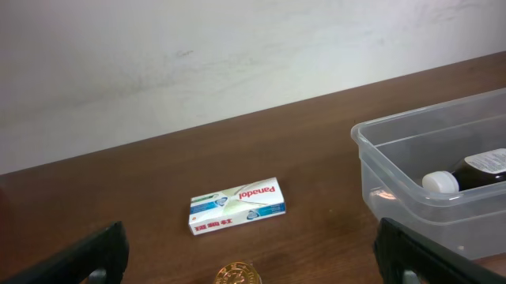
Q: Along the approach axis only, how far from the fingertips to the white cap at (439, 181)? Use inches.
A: ~6.4 inches.
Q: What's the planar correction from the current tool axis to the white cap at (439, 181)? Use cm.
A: 20.5 centimetres right, then 8.9 centimetres down.
